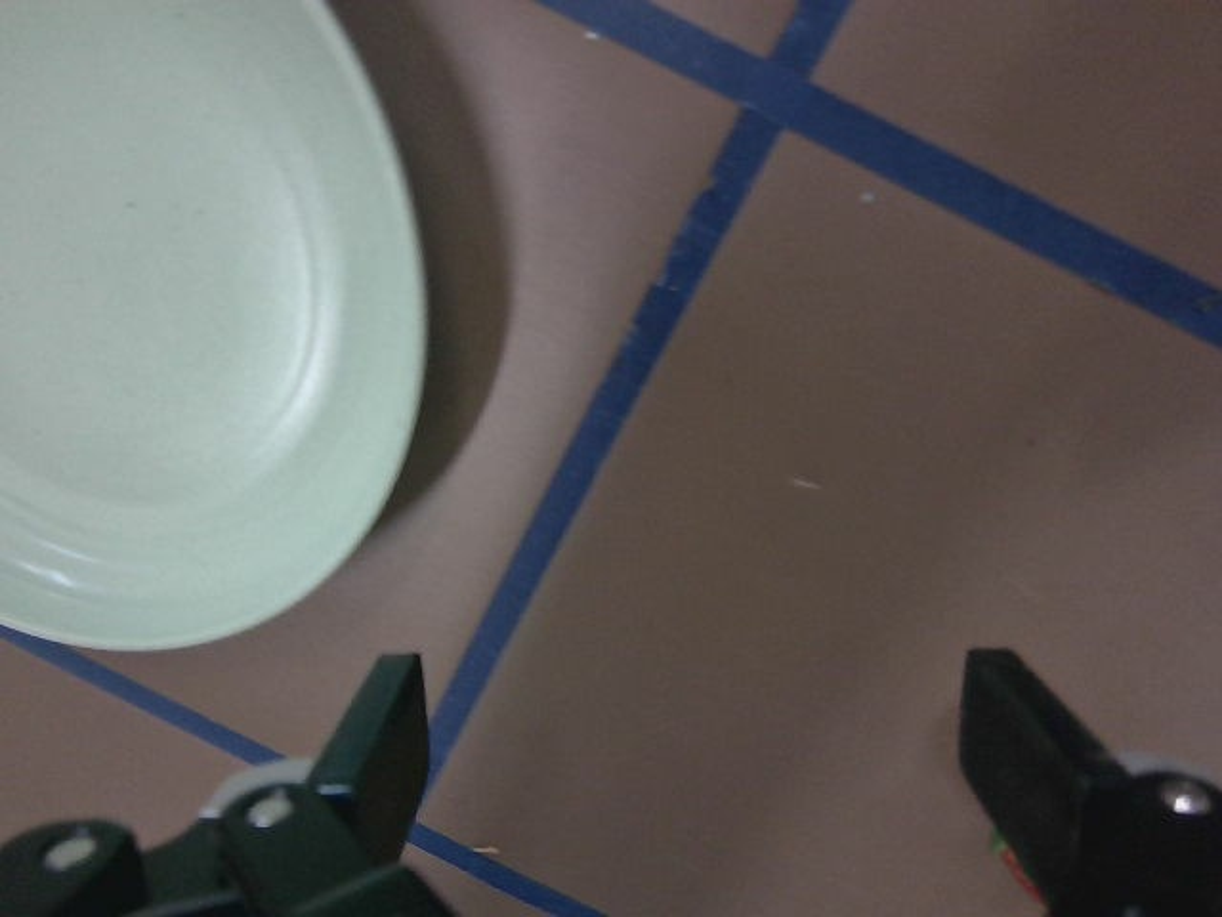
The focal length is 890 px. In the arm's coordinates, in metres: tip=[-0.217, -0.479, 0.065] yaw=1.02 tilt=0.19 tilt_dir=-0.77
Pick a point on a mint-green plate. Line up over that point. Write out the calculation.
Mint-green plate: at (214, 295)
Where the gripper would land: (689, 507)
Error right in the picture ≈ -0.112 m
Error up in the picture ≈ 0.054 m
Picture right, in the arm's axes = (cos(yaw), sin(yaw)) = (cos(1.02), sin(1.02)) = (0.523, 0.852)
Picture up, in the arm's axes = (-sin(yaw), cos(yaw)) = (-0.852, 0.523)
Move = error right * picture right + error up * picture up = -0.112 * (0.523, 0.852) + 0.054 * (-0.852, 0.523) = (-0.105, -0.067) m
New position = tip + move = (-0.217, -0.479) + (-0.105, -0.067) = (-0.322, -0.546) m
Distance to move = sqrt((-0.105)^2 + (-0.067)^2) = 0.125 m
Lined up before moving (within 0.02 m)? 0.125 >= 0.02, so no
